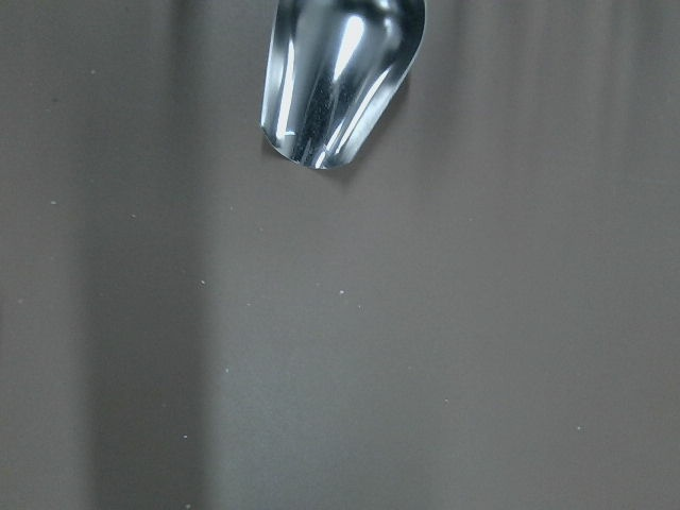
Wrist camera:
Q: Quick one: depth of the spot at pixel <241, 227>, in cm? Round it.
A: approx. 34 cm
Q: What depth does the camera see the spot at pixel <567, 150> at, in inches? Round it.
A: approx. 14 in
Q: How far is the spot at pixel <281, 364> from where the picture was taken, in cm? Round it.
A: approx. 36 cm
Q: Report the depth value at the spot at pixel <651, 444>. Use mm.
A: approx. 387 mm
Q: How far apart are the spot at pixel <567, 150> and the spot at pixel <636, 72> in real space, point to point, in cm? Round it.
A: approx. 8 cm
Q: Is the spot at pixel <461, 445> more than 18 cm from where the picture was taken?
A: yes
